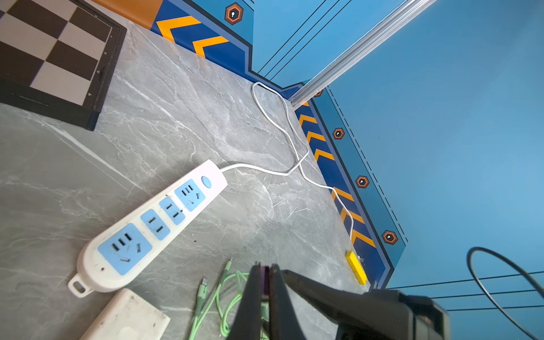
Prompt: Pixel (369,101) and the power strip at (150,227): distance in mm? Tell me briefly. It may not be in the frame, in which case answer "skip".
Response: Roughly 768 mm.

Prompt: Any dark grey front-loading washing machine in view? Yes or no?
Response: No

